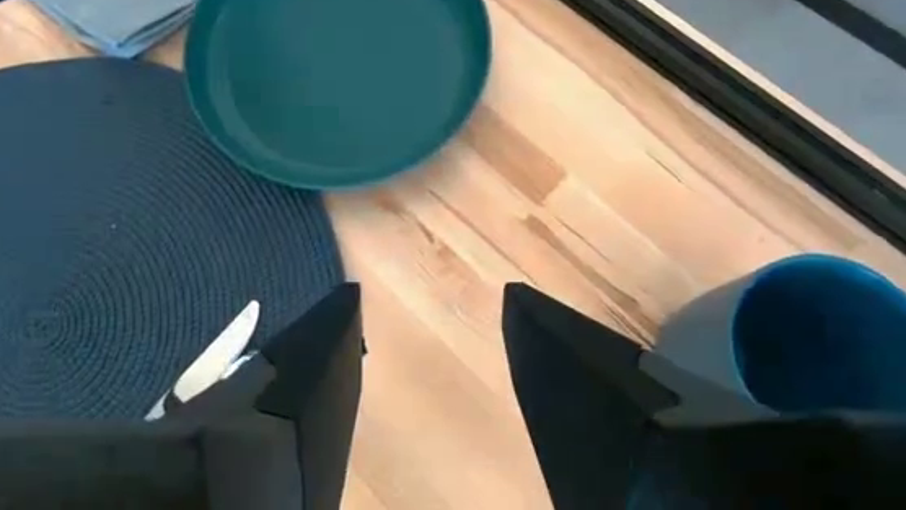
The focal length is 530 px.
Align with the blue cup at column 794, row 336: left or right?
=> right
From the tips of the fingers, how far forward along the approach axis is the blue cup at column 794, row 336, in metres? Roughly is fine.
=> 0.14 m
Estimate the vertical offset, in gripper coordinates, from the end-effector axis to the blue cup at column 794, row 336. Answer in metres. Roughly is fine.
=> 0.10 m down
